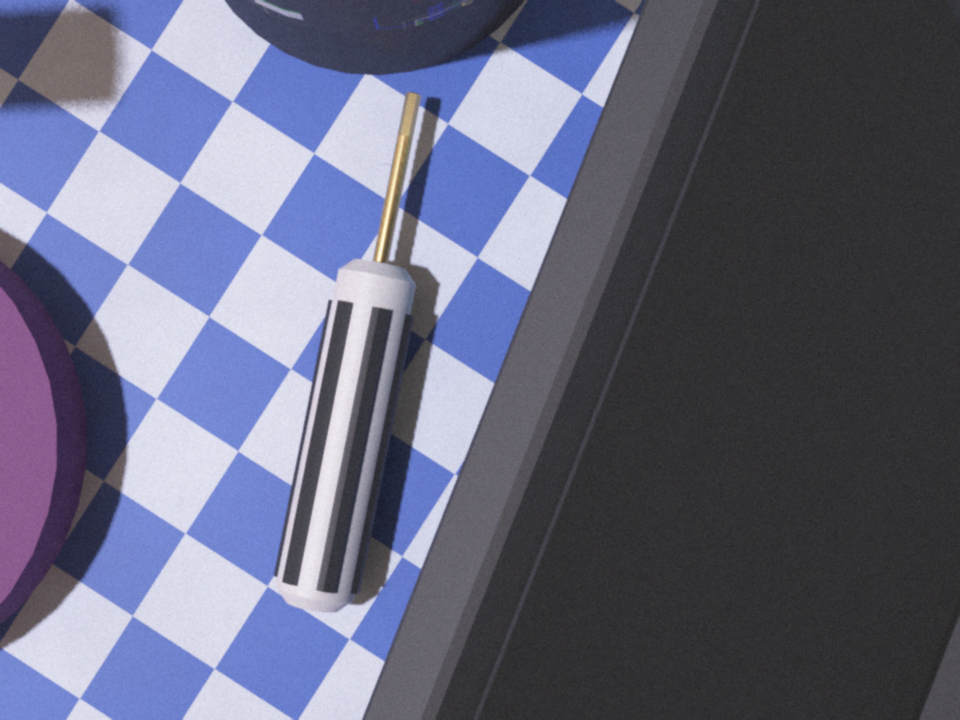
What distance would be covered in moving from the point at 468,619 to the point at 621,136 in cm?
5.2

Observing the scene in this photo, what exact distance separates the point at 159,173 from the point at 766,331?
0.20m

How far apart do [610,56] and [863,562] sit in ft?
0.47

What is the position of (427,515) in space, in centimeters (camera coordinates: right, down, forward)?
(-1.2, 3.6, 34.8)

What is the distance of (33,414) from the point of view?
1.067 feet

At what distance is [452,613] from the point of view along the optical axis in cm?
15.2

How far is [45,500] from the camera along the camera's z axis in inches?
12.78

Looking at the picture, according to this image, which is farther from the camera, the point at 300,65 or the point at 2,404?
the point at 300,65

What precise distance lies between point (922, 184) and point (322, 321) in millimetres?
164

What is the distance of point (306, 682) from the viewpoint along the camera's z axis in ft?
1.14

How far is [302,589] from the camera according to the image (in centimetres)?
32.9

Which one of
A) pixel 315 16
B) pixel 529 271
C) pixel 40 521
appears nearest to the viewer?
pixel 315 16

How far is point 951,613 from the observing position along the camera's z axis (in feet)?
1.06

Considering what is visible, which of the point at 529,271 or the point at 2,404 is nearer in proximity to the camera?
the point at 2,404

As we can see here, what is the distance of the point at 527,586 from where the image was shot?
159 mm

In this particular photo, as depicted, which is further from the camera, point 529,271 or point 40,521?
point 529,271

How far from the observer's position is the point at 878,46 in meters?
0.19

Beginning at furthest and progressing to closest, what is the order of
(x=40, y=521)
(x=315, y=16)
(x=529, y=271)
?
(x=529, y=271)
(x=40, y=521)
(x=315, y=16)

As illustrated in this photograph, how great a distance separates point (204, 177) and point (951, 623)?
0.644ft

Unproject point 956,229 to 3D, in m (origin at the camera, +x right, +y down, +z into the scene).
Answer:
(0.077, -0.021, 0.242)

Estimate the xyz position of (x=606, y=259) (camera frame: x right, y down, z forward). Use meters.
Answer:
(0.013, -0.010, 0.153)

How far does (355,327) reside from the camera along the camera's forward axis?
331 millimetres

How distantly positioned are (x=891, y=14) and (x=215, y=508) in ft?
0.69
